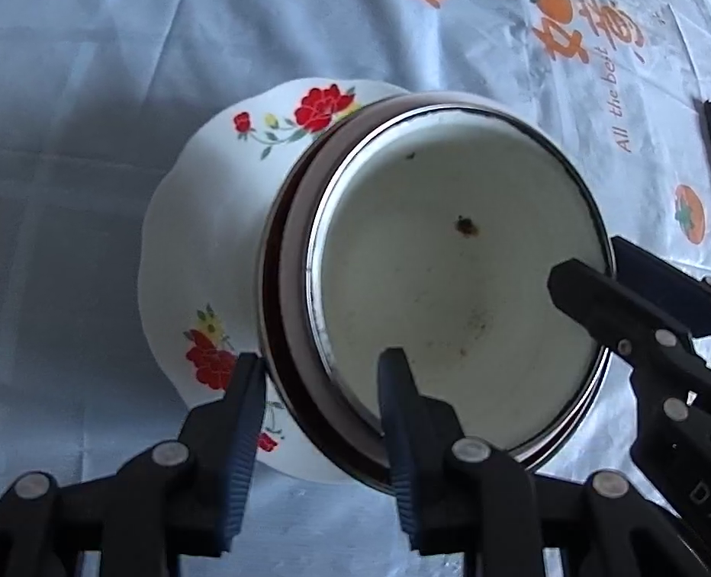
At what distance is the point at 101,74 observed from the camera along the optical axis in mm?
214

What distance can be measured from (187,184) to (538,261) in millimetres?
142

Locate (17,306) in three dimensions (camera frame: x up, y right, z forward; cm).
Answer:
(-1.3, -16.6, 18.7)

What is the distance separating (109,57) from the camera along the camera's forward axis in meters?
0.217

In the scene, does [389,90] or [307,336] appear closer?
[307,336]

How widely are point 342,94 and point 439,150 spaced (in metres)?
0.075

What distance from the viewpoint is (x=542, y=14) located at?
12.39 inches

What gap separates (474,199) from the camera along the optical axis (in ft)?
0.558

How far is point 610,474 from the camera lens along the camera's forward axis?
0.239ft

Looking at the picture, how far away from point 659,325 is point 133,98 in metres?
0.260

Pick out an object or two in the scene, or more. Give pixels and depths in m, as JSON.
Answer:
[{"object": "floral plate", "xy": [213, 258], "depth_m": 0.192}, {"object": "table", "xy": [106, 29], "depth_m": 0.218}, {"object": "white enamel bowl", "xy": [457, 274], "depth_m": 0.178}]

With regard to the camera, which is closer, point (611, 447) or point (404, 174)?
point (404, 174)

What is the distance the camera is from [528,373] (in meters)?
0.162

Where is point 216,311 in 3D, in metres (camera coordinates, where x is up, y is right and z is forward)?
(-0.010, -0.058, 0.190)

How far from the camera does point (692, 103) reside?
1.199 feet

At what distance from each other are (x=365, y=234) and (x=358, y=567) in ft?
0.570

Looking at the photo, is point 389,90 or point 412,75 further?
point 412,75

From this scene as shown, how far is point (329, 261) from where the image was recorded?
0.159 meters
